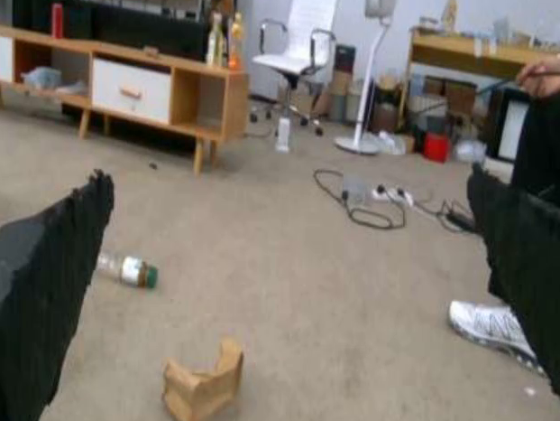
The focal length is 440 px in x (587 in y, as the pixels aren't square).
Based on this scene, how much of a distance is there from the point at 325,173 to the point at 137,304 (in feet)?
5.410

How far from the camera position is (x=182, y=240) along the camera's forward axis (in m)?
1.444

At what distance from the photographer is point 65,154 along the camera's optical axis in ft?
6.507

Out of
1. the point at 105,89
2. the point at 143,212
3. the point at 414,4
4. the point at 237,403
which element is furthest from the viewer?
the point at 414,4

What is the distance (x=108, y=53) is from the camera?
2.118 metres

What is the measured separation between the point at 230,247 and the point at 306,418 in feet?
2.235

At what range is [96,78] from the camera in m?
2.133

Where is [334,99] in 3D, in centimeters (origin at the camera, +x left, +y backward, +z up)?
(-53.8, -439.0, 84.1)

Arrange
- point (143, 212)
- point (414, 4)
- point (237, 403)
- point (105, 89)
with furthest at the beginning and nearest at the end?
1. point (414, 4)
2. point (105, 89)
3. point (143, 212)
4. point (237, 403)

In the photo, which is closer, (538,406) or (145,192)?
(538,406)

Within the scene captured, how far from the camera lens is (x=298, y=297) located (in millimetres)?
1267

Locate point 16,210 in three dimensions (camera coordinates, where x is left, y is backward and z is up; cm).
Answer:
(87.5, -139.9, 0.2)

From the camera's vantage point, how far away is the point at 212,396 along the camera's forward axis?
79.8 cm

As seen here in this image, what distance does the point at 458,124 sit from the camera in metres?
4.201

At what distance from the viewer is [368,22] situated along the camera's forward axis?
14.884ft

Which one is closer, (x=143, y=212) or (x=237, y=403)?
(x=237, y=403)

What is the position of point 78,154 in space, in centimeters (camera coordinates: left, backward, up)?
(96.1, -201.6, 20.0)

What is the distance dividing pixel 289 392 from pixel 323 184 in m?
1.486

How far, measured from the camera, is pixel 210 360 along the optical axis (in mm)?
961

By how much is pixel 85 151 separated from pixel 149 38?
1.913 feet

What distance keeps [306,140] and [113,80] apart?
5.227ft

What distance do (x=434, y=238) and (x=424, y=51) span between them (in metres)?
2.276

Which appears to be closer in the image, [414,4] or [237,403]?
[237,403]
